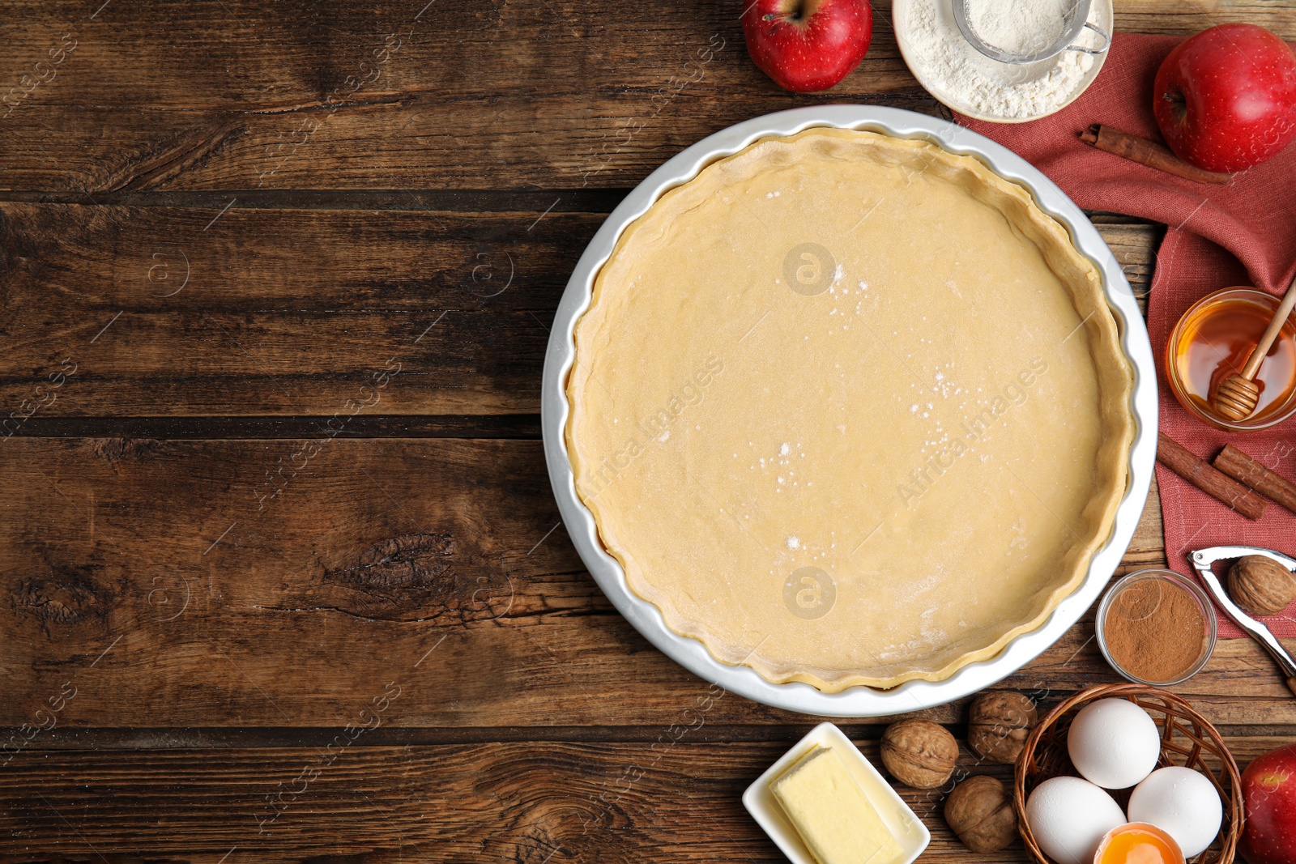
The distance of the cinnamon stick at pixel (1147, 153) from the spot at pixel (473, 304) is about 37.5cm.
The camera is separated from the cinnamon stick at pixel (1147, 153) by 51.8cm.
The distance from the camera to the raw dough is 48.0cm.
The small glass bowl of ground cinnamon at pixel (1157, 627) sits 50.7cm from the camera.
